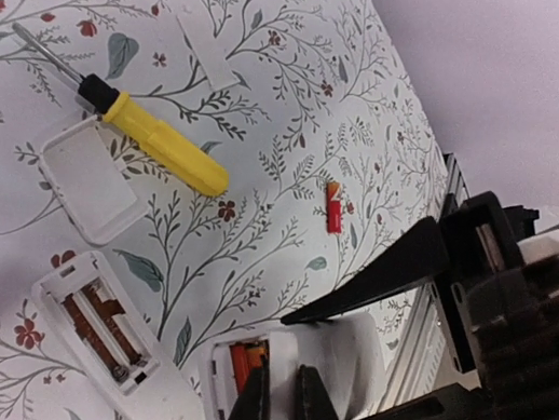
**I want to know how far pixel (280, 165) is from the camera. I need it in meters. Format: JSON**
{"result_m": 0.270}

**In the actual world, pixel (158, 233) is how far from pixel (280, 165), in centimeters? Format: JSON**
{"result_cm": 11.3}

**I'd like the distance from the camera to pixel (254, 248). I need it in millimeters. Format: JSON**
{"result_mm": 238}

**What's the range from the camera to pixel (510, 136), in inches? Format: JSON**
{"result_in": 22.6}

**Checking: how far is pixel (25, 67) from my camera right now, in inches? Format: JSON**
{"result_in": 5.6}

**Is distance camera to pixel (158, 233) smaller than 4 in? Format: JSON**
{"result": false}

